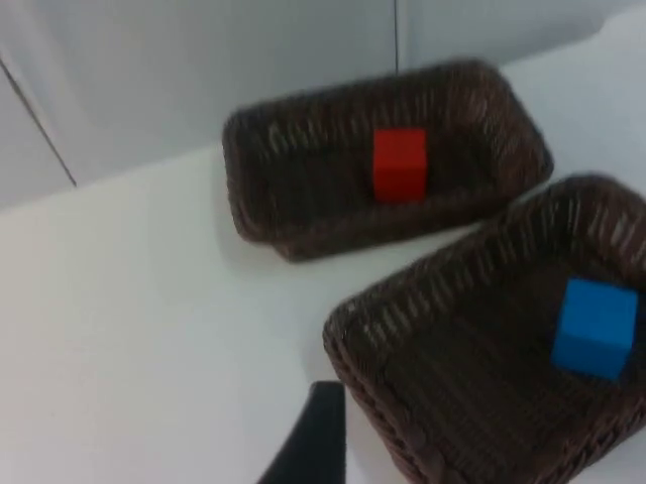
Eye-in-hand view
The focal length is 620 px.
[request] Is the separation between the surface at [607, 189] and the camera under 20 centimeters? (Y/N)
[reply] N
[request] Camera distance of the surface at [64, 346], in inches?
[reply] 22.5 inches or so.
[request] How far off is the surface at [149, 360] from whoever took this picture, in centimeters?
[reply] I'd estimate 55.3 centimeters.
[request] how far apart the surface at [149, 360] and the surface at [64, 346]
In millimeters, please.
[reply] Estimated: 86 millimeters.
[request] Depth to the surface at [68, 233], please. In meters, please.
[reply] I'd say 0.664 meters.
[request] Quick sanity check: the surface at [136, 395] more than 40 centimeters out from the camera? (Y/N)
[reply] Y
